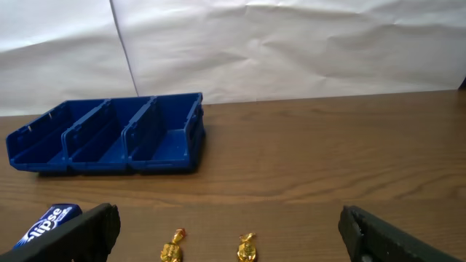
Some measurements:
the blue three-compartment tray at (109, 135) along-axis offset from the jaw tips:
335 millimetres
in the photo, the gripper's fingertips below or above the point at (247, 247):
above
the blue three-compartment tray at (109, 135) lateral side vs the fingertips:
left
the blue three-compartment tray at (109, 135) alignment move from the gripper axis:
249 millimetres to the left, 153 millimetres down
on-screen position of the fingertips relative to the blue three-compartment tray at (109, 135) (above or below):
below
